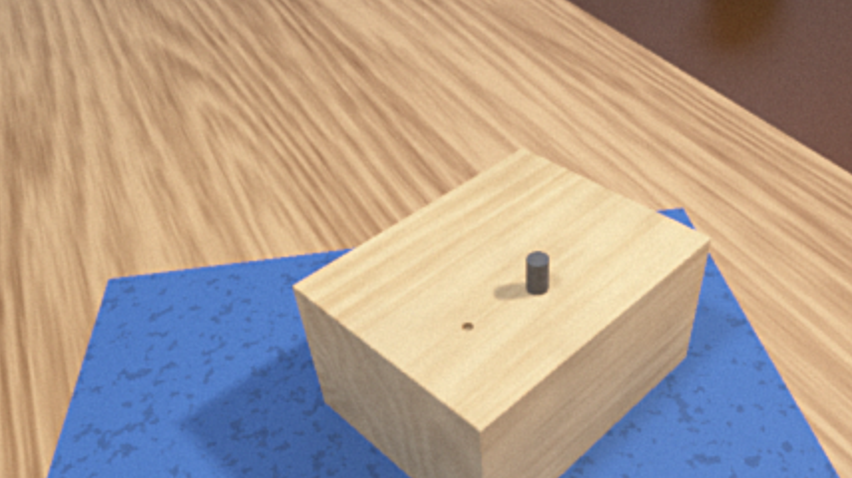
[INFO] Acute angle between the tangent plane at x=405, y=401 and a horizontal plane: 90°
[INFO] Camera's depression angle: 38°
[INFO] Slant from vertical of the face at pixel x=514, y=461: 0°
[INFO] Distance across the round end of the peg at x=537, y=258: 1.0 cm
